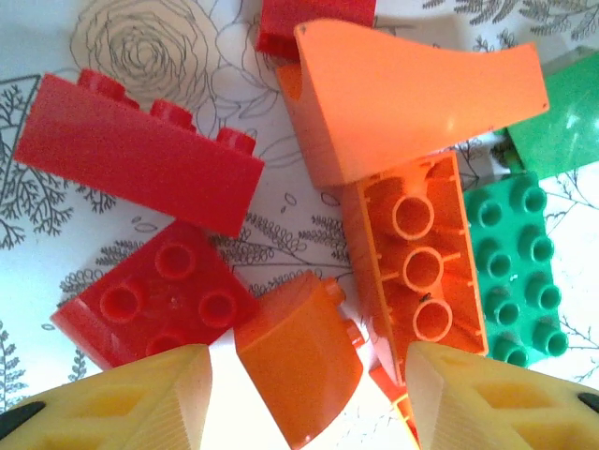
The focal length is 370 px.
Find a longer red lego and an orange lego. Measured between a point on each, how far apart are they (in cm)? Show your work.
Longer red lego: pixel (88, 135), depth: about 7.5 cm
Orange lego: pixel (296, 352), depth: about 9.3 cm
Offset in the image plane: about 6.6 cm
Depth offset = 9.3 - 7.5 = 1.8 cm
Distance = sqrt(offset in the image plane^2 + depth offset^2) = sqrt(6.6^2 + 1.8^2) = 6.8 cm
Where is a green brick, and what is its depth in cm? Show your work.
Pixel: (520, 297)
Opposite edges: (502, 180), (532, 363)
Size in the image = sqrt((532 - 502)^2 + (363 - 180)^2) = 185 px
Physical size: about 6.2 cm
Depth = focal length * physical size / size in the image = 370 * 6.2 / 185 = 12.4 cm
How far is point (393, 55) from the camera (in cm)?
8.8
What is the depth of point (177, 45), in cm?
10.6
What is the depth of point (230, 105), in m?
0.111
